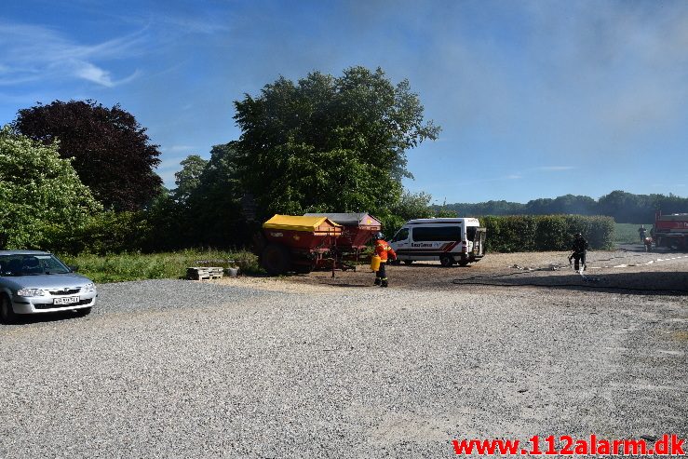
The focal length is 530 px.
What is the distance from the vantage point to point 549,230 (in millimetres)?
37656

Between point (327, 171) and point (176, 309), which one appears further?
point (327, 171)

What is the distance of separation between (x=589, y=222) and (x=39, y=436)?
4006cm

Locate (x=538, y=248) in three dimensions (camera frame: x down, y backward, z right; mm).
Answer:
(1311, -37500, 13695)

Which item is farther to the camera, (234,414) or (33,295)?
(33,295)

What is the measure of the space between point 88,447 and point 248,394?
1.85 m

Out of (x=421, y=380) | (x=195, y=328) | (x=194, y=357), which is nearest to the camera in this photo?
(x=421, y=380)

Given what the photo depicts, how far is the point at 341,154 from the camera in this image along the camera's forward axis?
90.9 ft

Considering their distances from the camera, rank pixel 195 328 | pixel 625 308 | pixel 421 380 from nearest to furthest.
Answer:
pixel 421 380 < pixel 195 328 < pixel 625 308

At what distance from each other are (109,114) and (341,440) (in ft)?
126

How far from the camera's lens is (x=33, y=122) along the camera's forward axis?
112 ft

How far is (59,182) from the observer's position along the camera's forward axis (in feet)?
82.4

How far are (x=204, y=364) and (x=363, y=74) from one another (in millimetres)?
28215

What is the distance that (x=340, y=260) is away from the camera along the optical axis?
2147cm

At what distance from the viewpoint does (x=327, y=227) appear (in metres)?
19.9

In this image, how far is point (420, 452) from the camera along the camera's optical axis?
4500 millimetres

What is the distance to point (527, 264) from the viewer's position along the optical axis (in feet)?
85.0

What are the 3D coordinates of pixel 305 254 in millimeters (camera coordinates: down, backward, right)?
(937, -19859, -1423)

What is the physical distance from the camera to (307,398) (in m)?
5.95

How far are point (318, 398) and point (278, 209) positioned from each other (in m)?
21.1

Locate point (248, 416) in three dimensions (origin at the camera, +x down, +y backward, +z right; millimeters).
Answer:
(1884, -5363, -965)

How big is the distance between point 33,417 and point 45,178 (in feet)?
75.5
